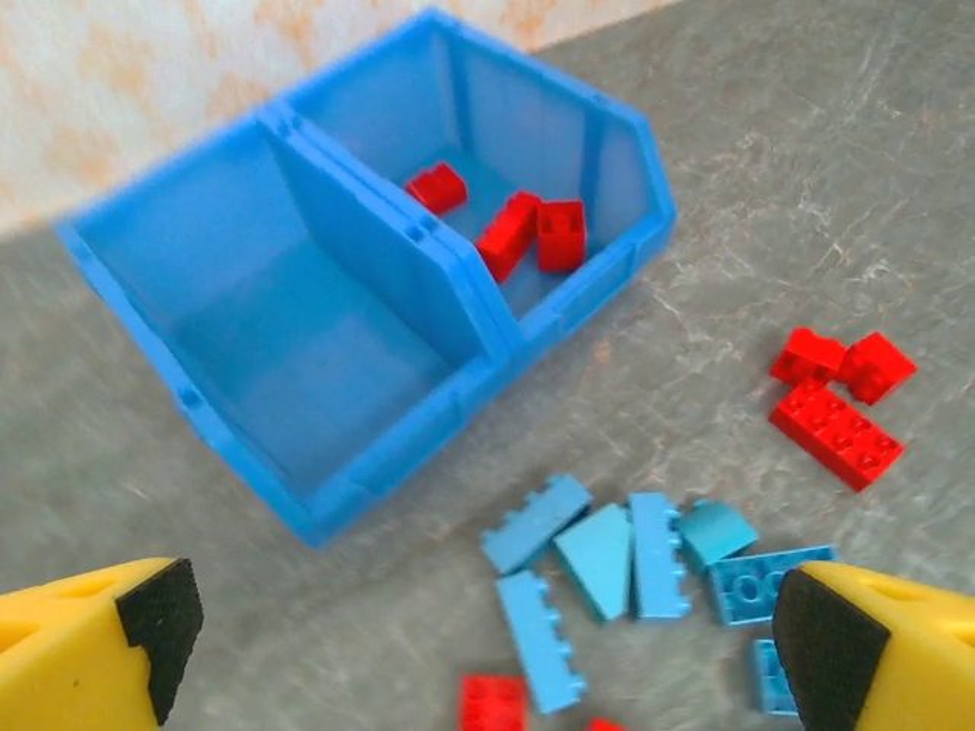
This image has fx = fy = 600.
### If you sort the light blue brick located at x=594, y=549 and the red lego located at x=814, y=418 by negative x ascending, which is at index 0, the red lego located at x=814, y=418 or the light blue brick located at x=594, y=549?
the red lego

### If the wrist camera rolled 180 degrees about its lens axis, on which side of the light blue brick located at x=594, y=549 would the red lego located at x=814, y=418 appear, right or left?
left

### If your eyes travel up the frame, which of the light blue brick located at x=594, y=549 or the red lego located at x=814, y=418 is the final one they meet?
the red lego

